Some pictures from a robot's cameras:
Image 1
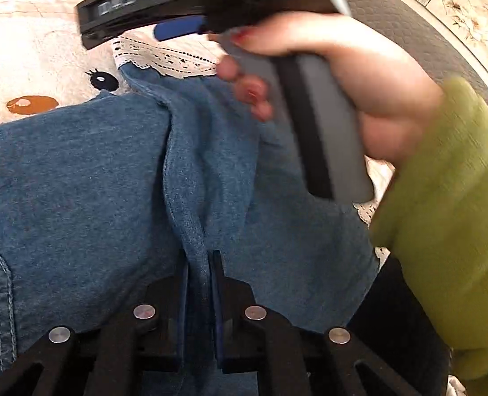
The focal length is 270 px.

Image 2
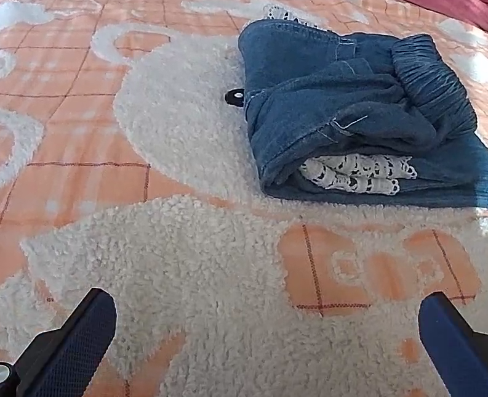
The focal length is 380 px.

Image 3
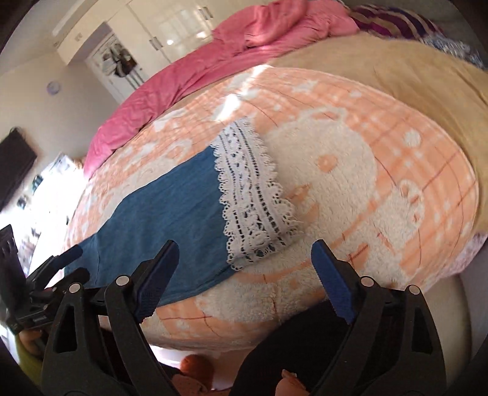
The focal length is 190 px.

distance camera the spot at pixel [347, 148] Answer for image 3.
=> Looks like 17.8cm.
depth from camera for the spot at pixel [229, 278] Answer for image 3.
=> I'd estimate 16.3cm.
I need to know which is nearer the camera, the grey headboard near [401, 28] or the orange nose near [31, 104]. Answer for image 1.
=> the orange nose
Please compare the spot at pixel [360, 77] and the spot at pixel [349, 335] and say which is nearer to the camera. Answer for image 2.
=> The spot at pixel [349, 335] is closer to the camera.
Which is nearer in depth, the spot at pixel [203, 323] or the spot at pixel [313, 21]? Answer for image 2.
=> The spot at pixel [203, 323] is nearer.
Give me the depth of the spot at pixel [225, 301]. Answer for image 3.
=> Looks like 15.6cm.
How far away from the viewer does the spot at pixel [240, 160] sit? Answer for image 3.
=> 22.0cm, roughly.
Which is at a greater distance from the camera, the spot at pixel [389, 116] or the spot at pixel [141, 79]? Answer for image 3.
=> The spot at pixel [141, 79] is farther.
